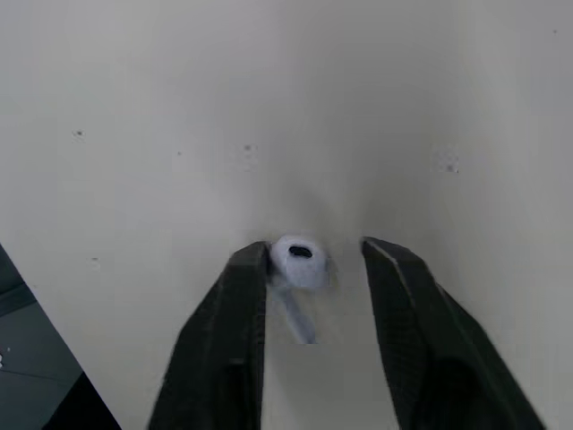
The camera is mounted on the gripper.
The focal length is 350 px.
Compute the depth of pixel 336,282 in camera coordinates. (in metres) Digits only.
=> 0.103
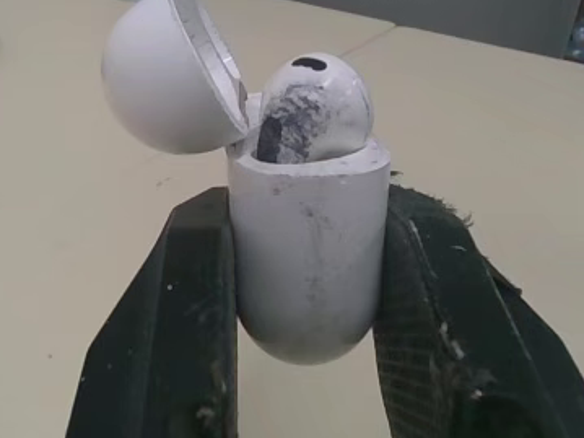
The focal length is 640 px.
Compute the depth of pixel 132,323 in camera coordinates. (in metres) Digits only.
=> 0.068
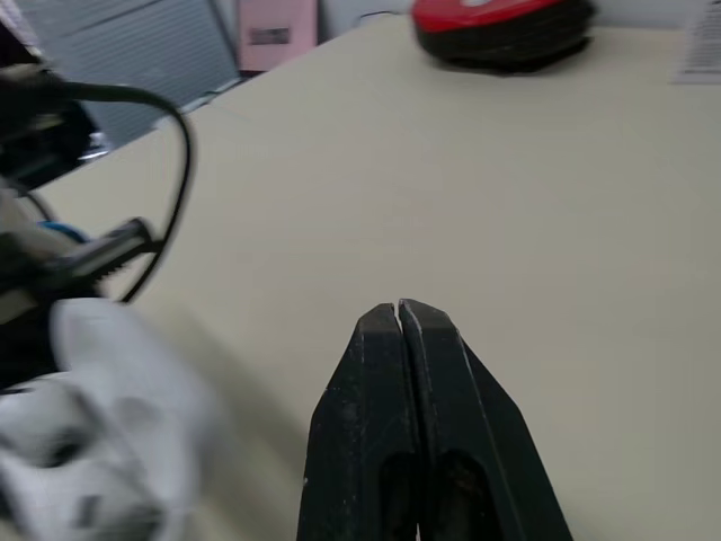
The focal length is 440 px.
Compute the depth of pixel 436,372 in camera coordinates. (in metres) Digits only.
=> 0.067
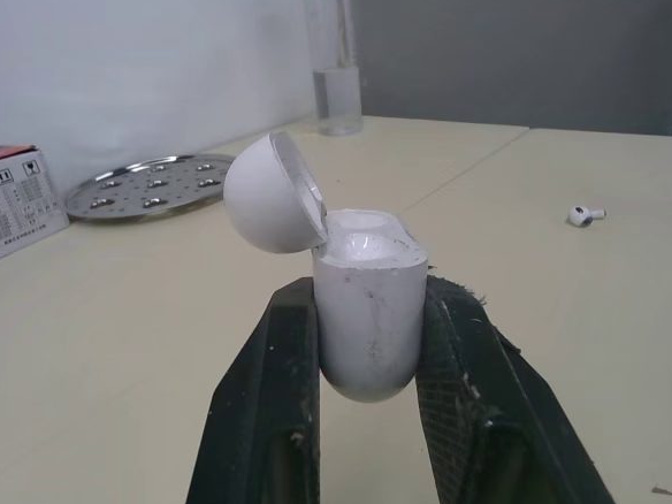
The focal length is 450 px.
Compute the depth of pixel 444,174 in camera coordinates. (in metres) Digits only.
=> 0.505
